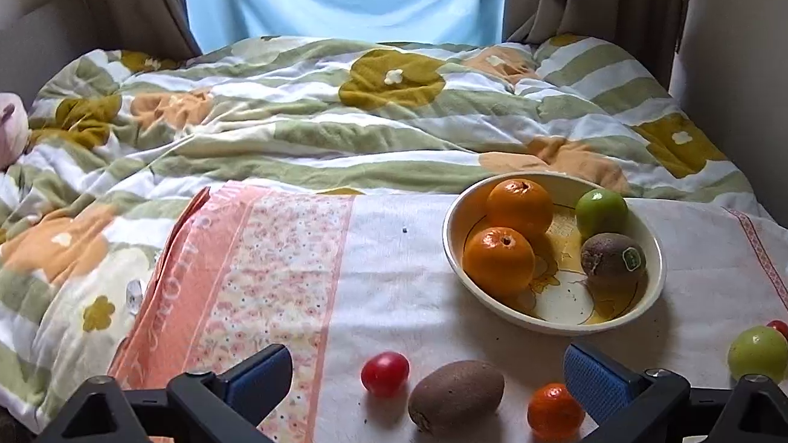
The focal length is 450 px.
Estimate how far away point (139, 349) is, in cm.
28.9
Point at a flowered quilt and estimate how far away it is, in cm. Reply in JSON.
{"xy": [57, 245], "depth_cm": 63.3}
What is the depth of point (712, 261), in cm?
40.5
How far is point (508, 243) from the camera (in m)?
0.345
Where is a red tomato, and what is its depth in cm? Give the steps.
Location: (385, 373)
Endpoints: (370, 392), (400, 354)
Size in pixels = sqrt((400 - 370)^2 + (392 - 354)^2) = 48 px
True size ≈ 3.4 cm
Distance from the camera = focal length * true size / size in pixels = 450 * 3.4 / 48 = 31.9 cm
